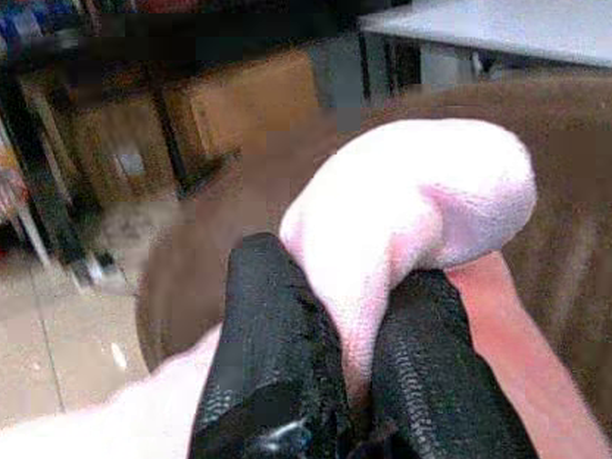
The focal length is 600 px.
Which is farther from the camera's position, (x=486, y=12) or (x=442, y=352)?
(x=486, y=12)

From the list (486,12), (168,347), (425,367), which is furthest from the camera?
(486,12)

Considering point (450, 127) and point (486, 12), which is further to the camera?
point (486, 12)

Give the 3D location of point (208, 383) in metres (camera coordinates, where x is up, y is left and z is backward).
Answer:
(-0.017, 0.011, -0.067)

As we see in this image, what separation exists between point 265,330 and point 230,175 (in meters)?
0.647

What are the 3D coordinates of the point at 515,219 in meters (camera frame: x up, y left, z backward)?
(0.001, -0.030, -0.086)

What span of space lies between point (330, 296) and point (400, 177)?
0.018 metres

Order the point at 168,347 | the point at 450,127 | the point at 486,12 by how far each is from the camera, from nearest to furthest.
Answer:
1. the point at 450,127
2. the point at 168,347
3. the point at 486,12

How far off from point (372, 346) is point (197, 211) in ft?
2.074

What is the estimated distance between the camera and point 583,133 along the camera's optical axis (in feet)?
1.764

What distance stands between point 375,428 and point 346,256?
0.021 meters

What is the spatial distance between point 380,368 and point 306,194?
0.026 m

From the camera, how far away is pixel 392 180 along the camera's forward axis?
0.077m

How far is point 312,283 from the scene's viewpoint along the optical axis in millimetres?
74

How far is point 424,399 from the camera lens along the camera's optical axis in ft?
0.204

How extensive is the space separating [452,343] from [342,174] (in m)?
0.026

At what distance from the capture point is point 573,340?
518 millimetres

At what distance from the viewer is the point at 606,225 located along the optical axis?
0.503 meters

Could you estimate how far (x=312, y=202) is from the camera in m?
0.079

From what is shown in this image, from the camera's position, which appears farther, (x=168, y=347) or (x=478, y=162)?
(x=168, y=347)

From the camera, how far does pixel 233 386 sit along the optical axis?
6.3 centimetres

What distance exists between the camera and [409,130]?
0.299 feet

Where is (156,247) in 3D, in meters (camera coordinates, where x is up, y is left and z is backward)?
(-0.022, 0.177, -0.699)
